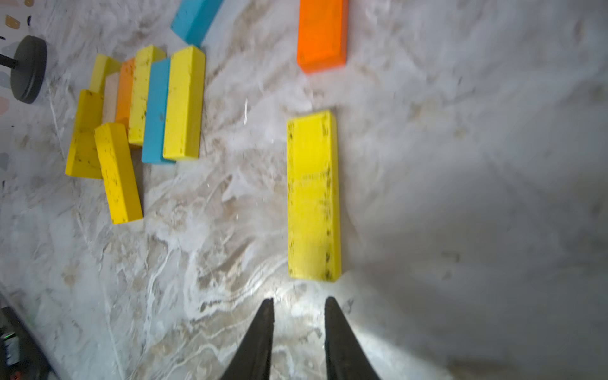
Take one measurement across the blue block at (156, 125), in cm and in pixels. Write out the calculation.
Actual span ≈ 9.3 cm
Edge pixels: (154, 62), (158, 163)
Span in pixels = sqrt((158 - 154)^2 + (163 - 62)^2) = 101 px
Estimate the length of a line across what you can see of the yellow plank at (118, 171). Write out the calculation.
Actual span ≈ 3.1 cm
Edge pixels: (102, 175), (133, 169)
Span in pixels = sqrt((133 - 102)^2 + (175 - 169)^2) = 32 px
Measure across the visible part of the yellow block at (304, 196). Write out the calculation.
Actual span ≈ 3.0 cm
Edge pixels: (287, 197), (338, 195)
Span in pixels = sqrt((338 - 287)^2 + (197 - 195)^2) = 51 px
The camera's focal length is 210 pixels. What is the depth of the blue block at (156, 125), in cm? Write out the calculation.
Distance from the camera = focal length * actual span / span in pixels = 210 * 9.3 / 101 = 19.3 cm
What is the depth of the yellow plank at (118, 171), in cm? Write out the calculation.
Distance from the camera = focal length * actual span / span in pixels = 210 * 3.1 / 32 = 20.3 cm
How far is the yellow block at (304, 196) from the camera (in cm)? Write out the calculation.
Distance from the camera = focal length * actual span / span in pixels = 210 * 3.0 / 51 = 12.4 cm
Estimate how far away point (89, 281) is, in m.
0.26
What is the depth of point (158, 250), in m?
0.20
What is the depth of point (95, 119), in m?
0.24
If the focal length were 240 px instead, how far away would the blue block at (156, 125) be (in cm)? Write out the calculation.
Distance from the camera = focal length * actual span / span in pixels = 240 * 9.3 / 101 = 22.1 cm
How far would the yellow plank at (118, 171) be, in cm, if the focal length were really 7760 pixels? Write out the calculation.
Distance from the camera = focal length * actual span / span in pixels = 7760 * 3.1 / 32 = 751.8 cm
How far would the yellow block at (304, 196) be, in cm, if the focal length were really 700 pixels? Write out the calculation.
Distance from the camera = focal length * actual span / span in pixels = 700 * 3.0 / 51 = 41.2 cm
